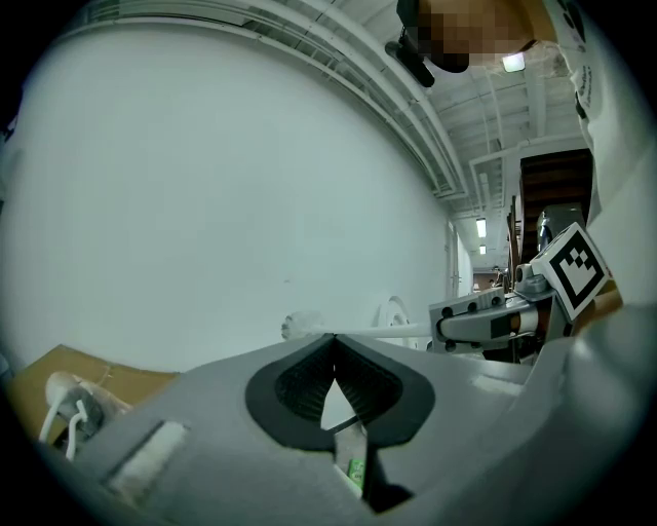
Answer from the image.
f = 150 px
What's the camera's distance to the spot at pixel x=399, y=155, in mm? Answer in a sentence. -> The camera is separated from the spot at pixel x=399, y=155 by 1366 mm.
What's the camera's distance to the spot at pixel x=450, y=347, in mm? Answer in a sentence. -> The camera is separated from the spot at pixel x=450, y=347 by 135 mm.
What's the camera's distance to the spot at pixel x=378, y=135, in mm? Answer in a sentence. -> The camera is separated from the spot at pixel x=378, y=135 by 1147 mm.
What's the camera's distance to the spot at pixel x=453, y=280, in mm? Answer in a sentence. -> The camera is separated from the spot at pixel x=453, y=280 by 2371 mm.
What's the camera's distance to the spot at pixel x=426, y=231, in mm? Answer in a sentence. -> The camera is separated from the spot at pixel x=426, y=231 by 1637 mm.
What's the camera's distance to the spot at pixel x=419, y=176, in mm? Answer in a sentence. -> The camera is separated from the spot at pixel x=419, y=176 by 1669 mm.
